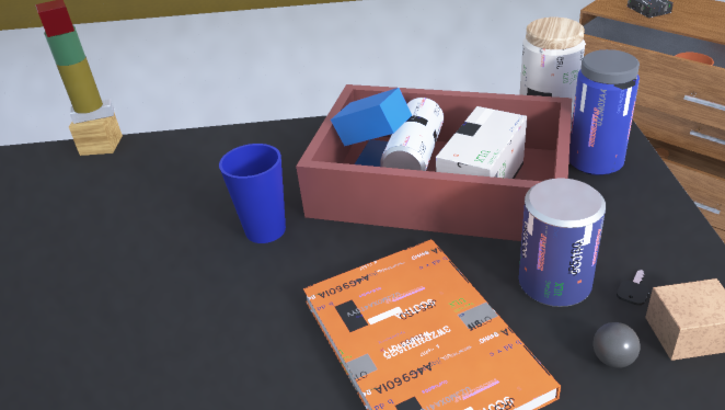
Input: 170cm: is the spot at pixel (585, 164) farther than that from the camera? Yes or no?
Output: no
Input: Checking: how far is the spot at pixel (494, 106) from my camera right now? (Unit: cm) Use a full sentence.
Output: The distance from the camera to the spot at pixel (494, 106) comes out to 85.5cm.
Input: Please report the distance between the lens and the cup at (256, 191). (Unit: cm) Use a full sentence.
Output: As far as I can tell, the cup at (256, 191) is 72.0cm from the camera.
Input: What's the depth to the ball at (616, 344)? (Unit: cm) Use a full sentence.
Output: In this image, the depth of the ball at (616, 344) is roughly 57.1cm.
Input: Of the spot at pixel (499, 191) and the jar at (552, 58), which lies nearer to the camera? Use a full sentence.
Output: From the camera's viewpoint, the closer of the spot at pixel (499, 191) and the jar at (552, 58) is the spot at pixel (499, 191).
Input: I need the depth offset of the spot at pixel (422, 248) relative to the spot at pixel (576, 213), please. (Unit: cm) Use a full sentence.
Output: Subtracting the depth of the spot at pixel (576, 213) from that of the spot at pixel (422, 248) gives 11.7cm.
